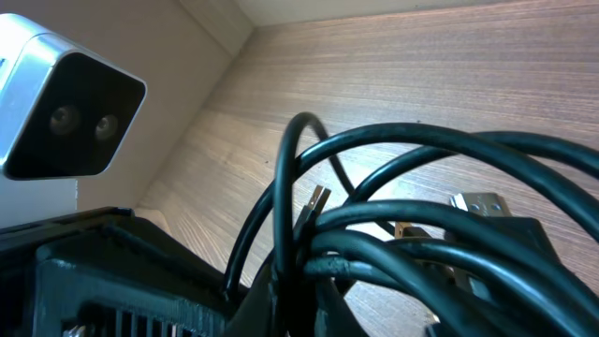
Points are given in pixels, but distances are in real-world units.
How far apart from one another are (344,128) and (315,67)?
18.6 centimetres

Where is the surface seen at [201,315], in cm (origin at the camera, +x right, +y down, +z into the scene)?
(-2.9, 4.5, 9.1)

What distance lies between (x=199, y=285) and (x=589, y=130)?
0.366 m

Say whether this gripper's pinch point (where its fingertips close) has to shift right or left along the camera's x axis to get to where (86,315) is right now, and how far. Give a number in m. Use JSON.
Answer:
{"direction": "left", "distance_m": 0.061}

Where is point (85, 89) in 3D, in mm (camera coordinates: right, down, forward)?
(-65, -24, 93)

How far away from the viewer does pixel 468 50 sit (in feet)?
1.330

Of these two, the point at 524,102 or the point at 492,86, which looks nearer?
the point at 524,102

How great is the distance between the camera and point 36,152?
0.087m

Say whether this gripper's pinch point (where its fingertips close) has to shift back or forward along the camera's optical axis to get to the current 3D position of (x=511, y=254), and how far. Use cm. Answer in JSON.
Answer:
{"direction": "back", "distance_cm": 2.6}

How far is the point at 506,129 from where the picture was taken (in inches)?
12.97

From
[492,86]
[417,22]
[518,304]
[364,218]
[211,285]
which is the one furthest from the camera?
[417,22]

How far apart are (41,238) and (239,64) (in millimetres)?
791

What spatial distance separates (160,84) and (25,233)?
2.436 ft

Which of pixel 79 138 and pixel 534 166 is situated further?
pixel 79 138

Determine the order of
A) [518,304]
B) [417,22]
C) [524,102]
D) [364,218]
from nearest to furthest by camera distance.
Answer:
[518,304], [364,218], [524,102], [417,22]

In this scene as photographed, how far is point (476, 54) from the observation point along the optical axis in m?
0.395

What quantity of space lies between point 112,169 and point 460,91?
0.754 m

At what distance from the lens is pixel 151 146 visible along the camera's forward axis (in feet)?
2.560

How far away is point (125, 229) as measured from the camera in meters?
0.116

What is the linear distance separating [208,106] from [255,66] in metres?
0.168

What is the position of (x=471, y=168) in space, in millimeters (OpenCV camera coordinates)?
(193, 0, 333)

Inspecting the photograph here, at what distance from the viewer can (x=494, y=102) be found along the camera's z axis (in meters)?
0.351

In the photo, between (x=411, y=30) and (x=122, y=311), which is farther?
(x=411, y=30)

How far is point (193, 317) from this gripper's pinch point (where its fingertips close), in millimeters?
33

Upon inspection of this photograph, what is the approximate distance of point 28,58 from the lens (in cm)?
8.4

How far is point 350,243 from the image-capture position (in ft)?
0.264

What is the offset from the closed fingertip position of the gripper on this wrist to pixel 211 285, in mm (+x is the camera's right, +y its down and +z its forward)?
(-30, 7, 13)
